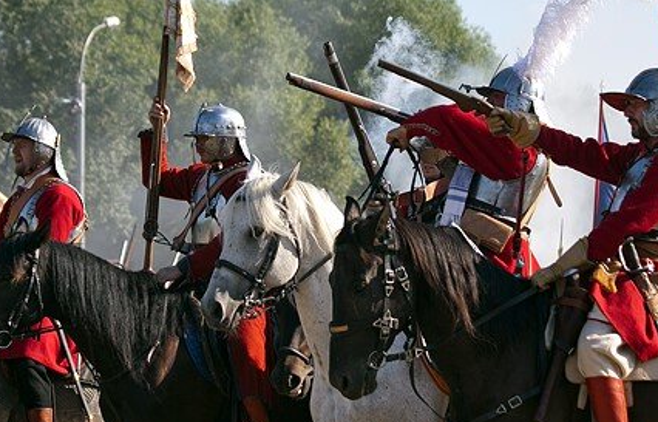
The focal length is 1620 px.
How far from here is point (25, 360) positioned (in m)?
10.5

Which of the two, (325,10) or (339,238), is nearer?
(339,238)

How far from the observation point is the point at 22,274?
31.1ft

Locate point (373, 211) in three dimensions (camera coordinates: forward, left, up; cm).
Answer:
(790, -21, 0)

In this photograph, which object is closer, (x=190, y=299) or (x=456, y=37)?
(x=190, y=299)

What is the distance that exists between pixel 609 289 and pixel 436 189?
2.23 metres

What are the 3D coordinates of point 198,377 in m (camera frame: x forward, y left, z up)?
(9.80, 0.79, -1.02)

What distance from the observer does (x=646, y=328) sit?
785 centimetres

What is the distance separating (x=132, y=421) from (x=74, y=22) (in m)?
45.2

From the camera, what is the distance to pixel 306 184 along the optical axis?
373 inches

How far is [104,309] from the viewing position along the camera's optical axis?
971 cm

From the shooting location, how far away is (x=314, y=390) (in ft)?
29.5

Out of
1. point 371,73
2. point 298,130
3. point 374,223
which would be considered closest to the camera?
point 374,223

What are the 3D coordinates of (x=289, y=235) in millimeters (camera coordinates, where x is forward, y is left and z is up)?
(8825, 215, -135)

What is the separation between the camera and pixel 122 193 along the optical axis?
196 feet

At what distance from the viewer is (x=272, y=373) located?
9.09m

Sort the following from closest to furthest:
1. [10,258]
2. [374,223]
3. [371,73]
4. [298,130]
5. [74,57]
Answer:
[374,223] → [10,258] → [371,73] → [74,57] → [298,130]

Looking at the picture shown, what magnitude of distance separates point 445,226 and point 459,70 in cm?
5140

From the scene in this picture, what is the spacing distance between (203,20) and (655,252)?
69143 millimetres

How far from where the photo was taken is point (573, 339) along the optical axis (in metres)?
7.81

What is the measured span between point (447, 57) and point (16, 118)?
16243mm

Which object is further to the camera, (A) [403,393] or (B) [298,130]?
(B) [298,130]

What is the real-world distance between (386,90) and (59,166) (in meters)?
5.84
